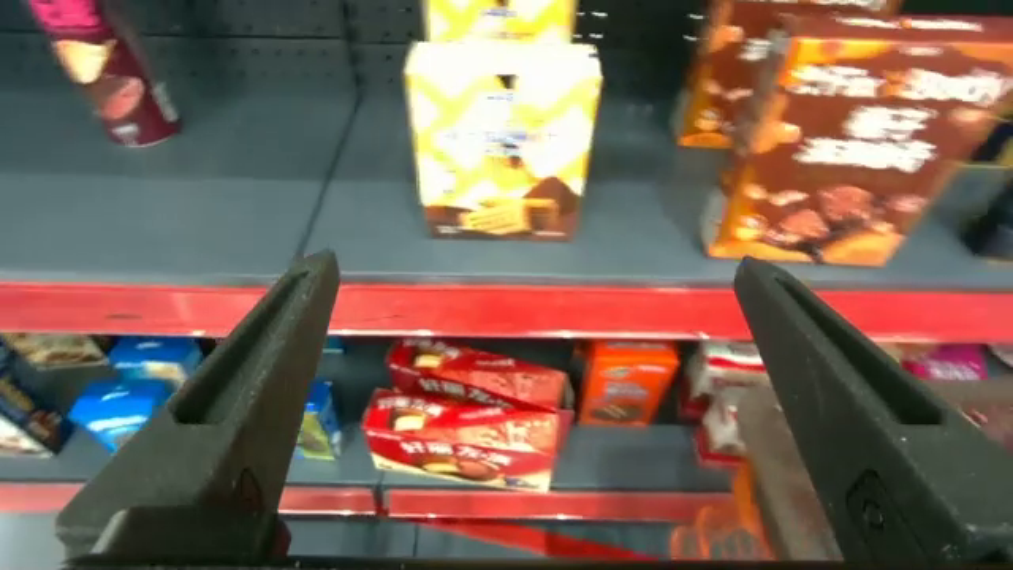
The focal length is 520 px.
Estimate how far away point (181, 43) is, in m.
0.498
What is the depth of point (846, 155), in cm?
31.5
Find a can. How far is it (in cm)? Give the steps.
Pixel: (97, 48)
Edges: (75, 83), (139, 43)
Size in pixels = √((139 - 75)² + (83 - 43)²) = 75 px
Physical size ≈ 5.8 cm
Distance = focal length · physical size / size in pixels = 520 · 5.8 / 75 = 40.2 cm
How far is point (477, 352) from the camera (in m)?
0.624
